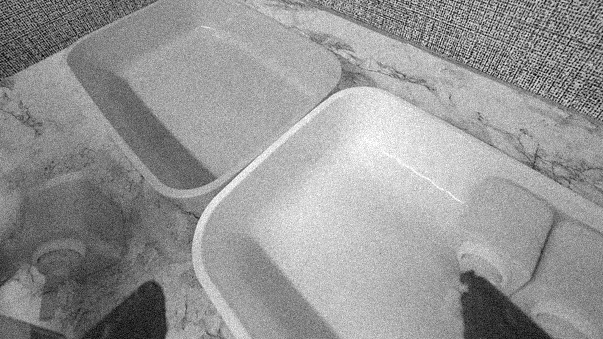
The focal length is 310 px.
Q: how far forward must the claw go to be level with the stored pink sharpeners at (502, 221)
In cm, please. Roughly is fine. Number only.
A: 12
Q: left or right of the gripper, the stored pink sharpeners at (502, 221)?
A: right
